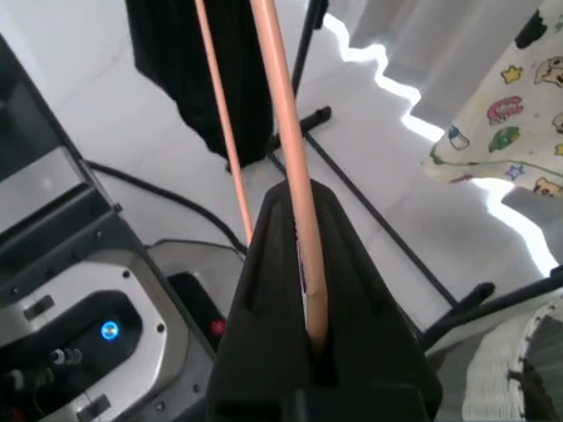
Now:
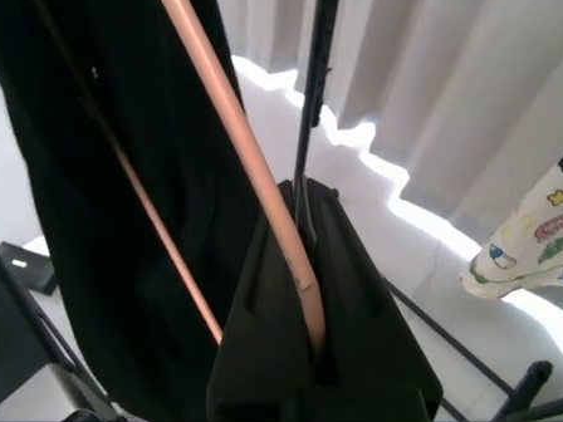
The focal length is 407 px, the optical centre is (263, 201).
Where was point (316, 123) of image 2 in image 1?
[319, 26]
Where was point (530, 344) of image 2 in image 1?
[481, 267]
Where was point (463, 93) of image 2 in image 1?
[466, 20]
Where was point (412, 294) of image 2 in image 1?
[385, 211]
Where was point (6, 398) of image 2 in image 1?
[20, 170]
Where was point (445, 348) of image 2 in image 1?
[405, 261]
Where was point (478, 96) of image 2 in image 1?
[480, 24]
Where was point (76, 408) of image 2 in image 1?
[80, 181]
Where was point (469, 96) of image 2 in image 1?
[472, 23]
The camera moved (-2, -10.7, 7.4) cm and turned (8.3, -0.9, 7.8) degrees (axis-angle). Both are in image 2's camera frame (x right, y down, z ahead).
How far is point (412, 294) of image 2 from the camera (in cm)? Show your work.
Same point in image 1: (385, 211)
Lens distortion: small
Corrected for the turn = (385, 211) rotated by (-8.3, 0.9, -7.8) degrees = (398, 253)
Shift in y = 253 - 294 = -41 px
Pixels from centre = 253 - 201 = 52 px
Depth = (focal length · move down - pixels from centre · move ahead) / shift = (407 · (-10.7) - 52 · 7.4) / (-41) = (-4354.9 - 384.8) / (-41) = -4739.7 / (-41) = 115.6 cm
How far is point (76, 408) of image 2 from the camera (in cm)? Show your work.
Same point in image 1: (80, 181)
Lens distortion: small
Corrected for the turn = (80, 181) rotated by (-8.3, 0.9, -7.8) degrees = (89, 265)
Shift in y = 265 - 408 = -143 px
Pixels from centre = 265 - 201 = 64 px
Depth = (focal length · move down - pixels from centre · move ahead) / shift = (407 · (-10.7) - 64 · 7.4) / (-143) = (-4354.9 - 473.6) / (-143) = -4828.5 / (-143) = 33.8 cm
